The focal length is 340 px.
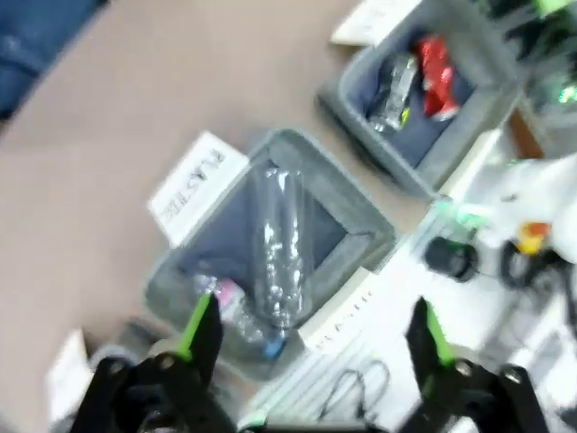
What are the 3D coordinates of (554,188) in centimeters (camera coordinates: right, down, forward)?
(44.6, -5.0, 44.8)

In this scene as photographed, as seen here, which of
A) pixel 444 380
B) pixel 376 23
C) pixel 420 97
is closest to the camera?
pixel 444 380

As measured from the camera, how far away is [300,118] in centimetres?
48.0

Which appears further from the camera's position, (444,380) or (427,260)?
(427,260)

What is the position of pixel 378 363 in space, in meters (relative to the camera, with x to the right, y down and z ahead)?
(0.201, 0.330, 0.699)

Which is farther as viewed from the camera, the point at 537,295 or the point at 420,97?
the point at 537,295

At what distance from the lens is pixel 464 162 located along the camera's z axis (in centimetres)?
44.9

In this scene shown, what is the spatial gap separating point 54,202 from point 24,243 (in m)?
0.087

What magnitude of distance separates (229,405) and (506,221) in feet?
2.053

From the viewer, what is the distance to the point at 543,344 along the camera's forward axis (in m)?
0.681

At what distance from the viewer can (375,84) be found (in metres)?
0.488

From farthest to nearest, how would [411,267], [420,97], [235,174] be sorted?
[411,267] → [420,97] → [235,174]

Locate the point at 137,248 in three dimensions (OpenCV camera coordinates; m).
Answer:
(-0.214, 0.045, 0.452)

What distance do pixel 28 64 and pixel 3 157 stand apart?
5.87 inches

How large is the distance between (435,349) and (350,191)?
0.347m

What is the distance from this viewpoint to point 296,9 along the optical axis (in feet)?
1.508

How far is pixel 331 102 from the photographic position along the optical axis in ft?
1.424

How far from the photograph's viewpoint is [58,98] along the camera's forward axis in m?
0.405

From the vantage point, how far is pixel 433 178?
19.39 inches

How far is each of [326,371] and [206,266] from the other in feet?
1.265

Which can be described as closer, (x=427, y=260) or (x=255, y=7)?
(x=255, y=7)

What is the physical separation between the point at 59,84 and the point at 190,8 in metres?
0.226

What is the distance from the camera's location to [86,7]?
413 millimetres
